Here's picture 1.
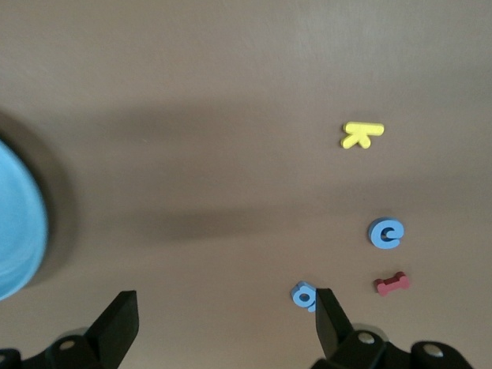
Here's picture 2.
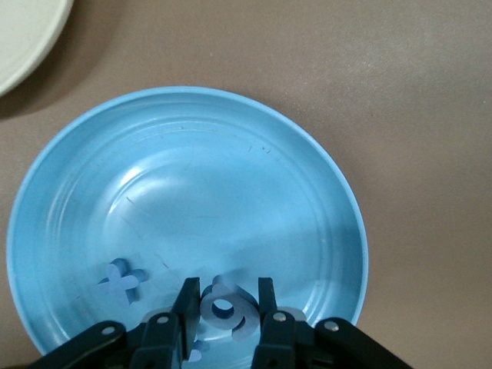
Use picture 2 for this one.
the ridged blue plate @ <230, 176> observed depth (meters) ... 0.177
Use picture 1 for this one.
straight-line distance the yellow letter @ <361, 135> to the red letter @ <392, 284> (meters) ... 0.162
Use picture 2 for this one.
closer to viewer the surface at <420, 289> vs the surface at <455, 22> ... surface at <455, 22>
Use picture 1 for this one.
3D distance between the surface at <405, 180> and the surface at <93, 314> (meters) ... 0.351
